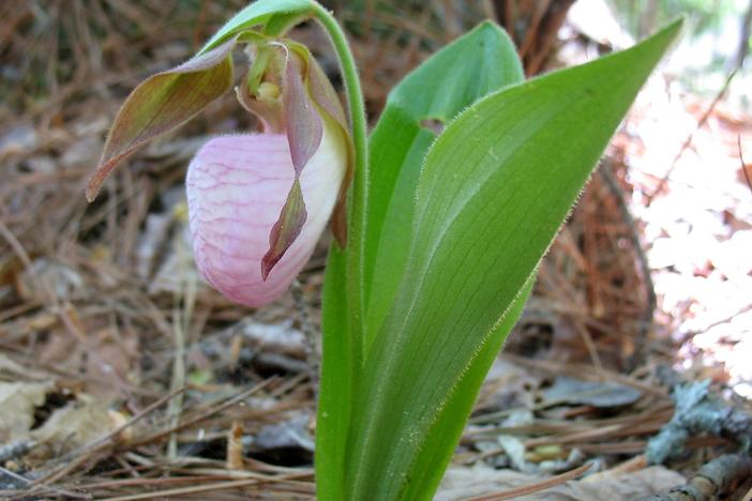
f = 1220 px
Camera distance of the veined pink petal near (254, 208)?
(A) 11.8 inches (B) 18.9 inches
A
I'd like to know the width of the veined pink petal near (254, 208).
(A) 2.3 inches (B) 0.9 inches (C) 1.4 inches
C
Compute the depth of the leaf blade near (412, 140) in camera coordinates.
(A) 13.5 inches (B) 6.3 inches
A
